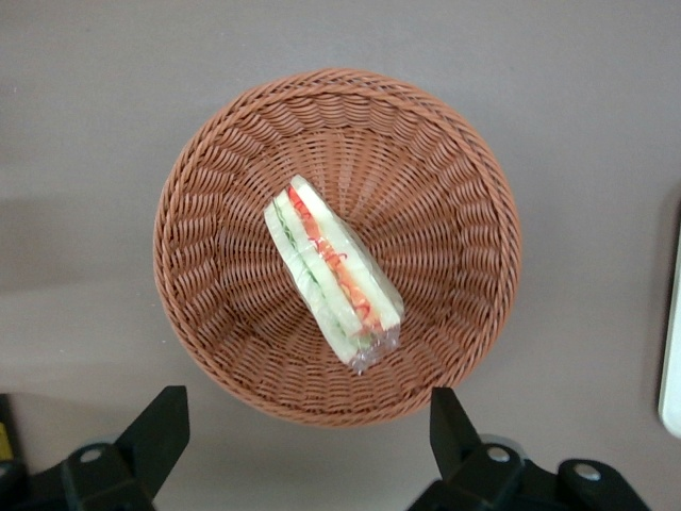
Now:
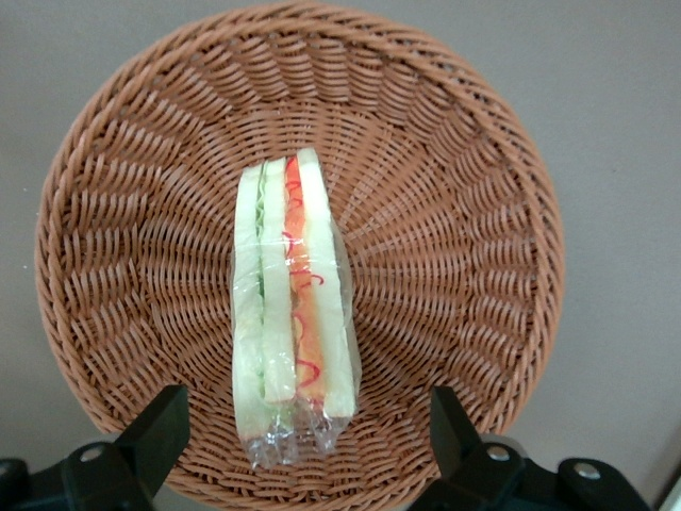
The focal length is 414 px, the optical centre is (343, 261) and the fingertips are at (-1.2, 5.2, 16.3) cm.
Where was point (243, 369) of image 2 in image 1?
[327, 327]
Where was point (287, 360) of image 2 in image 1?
[348, 309]
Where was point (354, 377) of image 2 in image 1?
[393, 300]
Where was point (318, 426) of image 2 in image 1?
[383, 336]
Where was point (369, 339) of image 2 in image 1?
[396, 272]
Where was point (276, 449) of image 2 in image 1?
[366, 359]
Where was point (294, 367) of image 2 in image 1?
[354, 311]
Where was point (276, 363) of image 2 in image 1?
[342, 314]
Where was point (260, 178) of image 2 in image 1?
[276, 211]
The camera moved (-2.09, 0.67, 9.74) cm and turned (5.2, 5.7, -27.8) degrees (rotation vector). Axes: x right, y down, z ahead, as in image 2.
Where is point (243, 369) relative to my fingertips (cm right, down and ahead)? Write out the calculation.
In image 1: (327, 327)
Lens distortion: small
With the camera's turn undone = (327, 327) rotated by (-5.2, -5.7, 27.8) degrees = (247, 340)
Shift in y = 340 − 369 = -29 px
Pixels from centre = 340 − 261 = 79 px
Depth = (focal length × move down − pixels from centre × move ahead) / shift = (414 × 0.67 − 79 × 9.74) / (-29) = (277.38 − 769.46) / (-29) = -492.08 / (-29) = 17.0 cm
Right of the camera = (x − centre x) × depth / focal length = (243 − 343) × 17.0 / 414 = -4.1 cm
Down from the camera = (y − centre y) × depth / focal length = (369 − 261) × 17.0 / 414 = 4.4 cm
Offset = (right, down, depth) − fingertips = (-4.1, 4.4, 17.0) − (-1.2, 5.2, 16.3) = (-2.9, -0.8, 0.7) cm
If I closed now, would that point be between the fingertips? maybe
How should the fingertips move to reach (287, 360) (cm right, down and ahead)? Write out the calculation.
In image 1: (348, 309)
Lens distortion: small
With the camera's turn undone = (348, 309) rotated by (-5.2, -5.7, 27.8) degrees = (275, 333)
Shift in y = 333 − 360 = -27 px
Pixels from centre = 333 − 261 = 72 px
Depth = (focal length × move down − pixels from centre × move ahead) / shift = (414 × 0.67 − 72 × 9.74) / (-27) = (277.38 − 701.28) / (-27) = -423.9 / (-27) = 15.7 cm
Right of the camera = (x − centre x) × depth / focal length = (287 − 343) × 15.7 / 414 = -2.1 cm
Down from the camera = (y − centre y) × depth / focal length = (360 − 261) × 15.7 / 414 = 3.8 cm
Offset = (right, down, depth) − fingertips = (-2.1, 3.8, 15.7) − (-1.2, 5.2, 16.3) = (-0.9, -1.4, -0.6) cm
If I closed now, would that point be between the fingertips? maybe
